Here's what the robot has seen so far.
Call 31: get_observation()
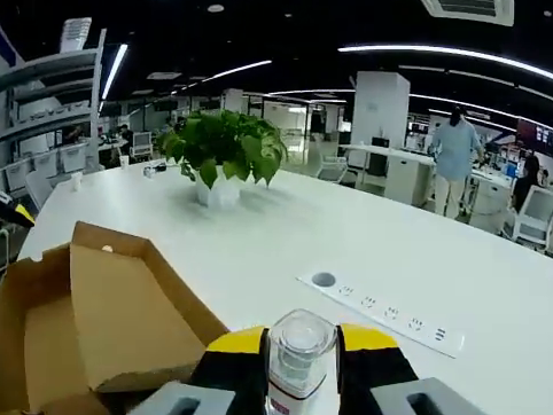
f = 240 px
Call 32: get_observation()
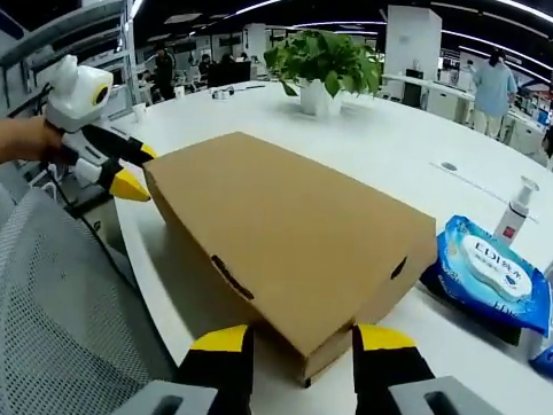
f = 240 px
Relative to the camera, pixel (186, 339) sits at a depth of 190 mm.
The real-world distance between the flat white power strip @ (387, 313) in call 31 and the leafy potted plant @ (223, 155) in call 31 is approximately 518 mm.
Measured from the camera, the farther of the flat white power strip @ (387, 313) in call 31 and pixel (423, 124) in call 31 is pixel (423, 124) in call 31.
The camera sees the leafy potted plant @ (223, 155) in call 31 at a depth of 609 mm.
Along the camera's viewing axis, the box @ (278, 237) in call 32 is 142 mm out.
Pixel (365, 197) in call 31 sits 844 mm from the camera.
